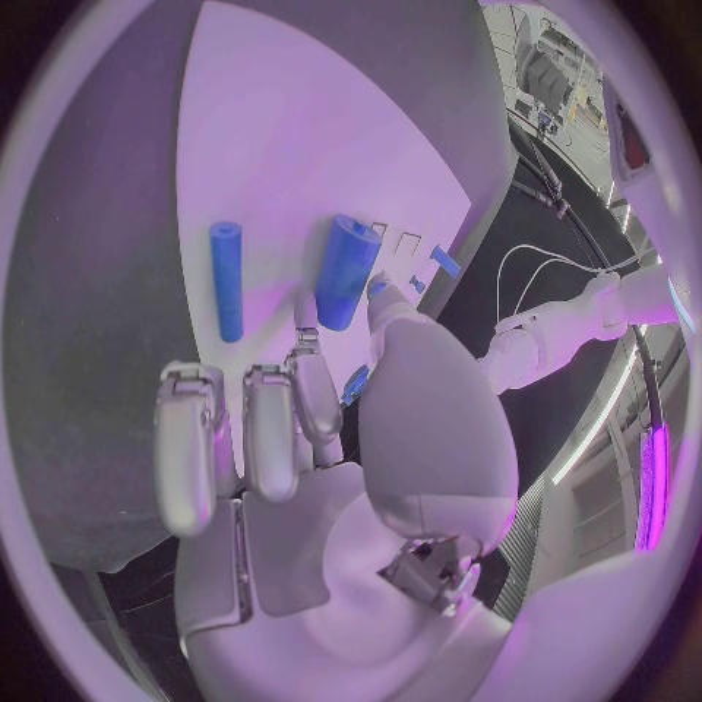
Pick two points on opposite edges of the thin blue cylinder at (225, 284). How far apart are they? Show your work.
Physical size ≈ 4.9 cm
Endpoints: (225, 223), (225, 341)
Size in pixels = 341 − 223 = 118 px
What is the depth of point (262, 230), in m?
0.09
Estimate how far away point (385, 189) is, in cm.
12.5
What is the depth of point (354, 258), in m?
0.11
